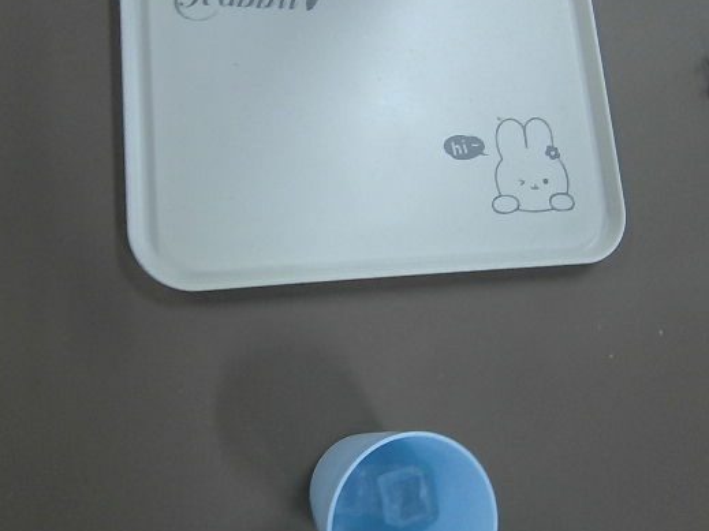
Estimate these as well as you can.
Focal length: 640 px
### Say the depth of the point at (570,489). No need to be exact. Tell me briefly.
Somewhere near 15 in.

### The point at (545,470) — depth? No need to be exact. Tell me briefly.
Somewhere near 15 in.

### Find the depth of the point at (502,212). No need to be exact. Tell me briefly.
The camera is 16 in from the point at (502,212).

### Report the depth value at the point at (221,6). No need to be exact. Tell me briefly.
Around 14 in.

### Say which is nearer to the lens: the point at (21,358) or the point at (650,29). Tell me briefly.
The point at (21,358) is in front.

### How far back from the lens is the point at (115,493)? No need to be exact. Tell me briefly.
Approximately 12 in.

